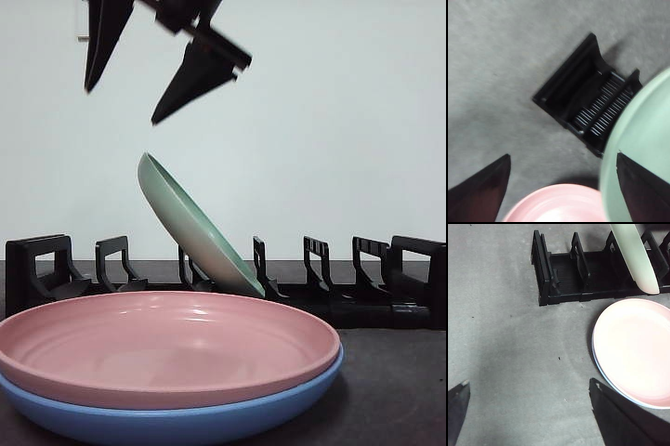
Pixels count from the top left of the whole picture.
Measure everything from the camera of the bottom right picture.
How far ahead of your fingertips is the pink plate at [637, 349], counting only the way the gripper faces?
25.3 cm.
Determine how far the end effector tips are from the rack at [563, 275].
36.4 cm.
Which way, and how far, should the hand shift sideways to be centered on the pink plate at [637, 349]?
Right 19.9 cm.
